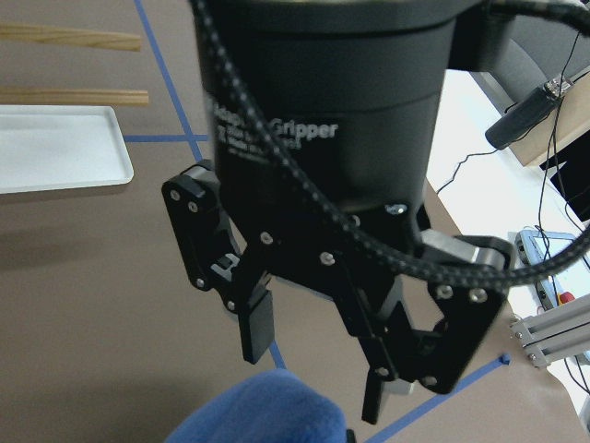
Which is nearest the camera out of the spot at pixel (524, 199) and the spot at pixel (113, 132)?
The spot at pixel (113, 132) sits closer.
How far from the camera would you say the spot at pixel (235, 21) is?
Maybe 4.4 inches.
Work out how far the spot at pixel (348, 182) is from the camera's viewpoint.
Approximately 5.3 inches.
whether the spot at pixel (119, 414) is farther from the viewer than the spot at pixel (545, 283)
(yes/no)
No.
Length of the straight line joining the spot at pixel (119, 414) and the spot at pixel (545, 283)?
Approximately 33.1 inches.
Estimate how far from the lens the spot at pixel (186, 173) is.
Roughly 7.5 inches from the viewpoint.
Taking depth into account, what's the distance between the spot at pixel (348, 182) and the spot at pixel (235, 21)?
Looks like 2.2 inches.
